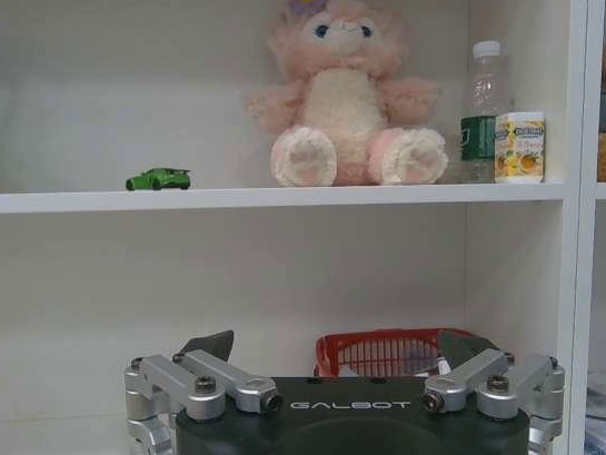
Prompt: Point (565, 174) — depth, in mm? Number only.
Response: 462

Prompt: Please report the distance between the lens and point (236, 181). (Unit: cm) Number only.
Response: 67

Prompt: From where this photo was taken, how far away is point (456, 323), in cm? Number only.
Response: 72

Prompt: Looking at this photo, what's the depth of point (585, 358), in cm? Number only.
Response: 48

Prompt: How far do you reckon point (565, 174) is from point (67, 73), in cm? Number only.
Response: 67

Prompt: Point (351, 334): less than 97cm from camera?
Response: Yes

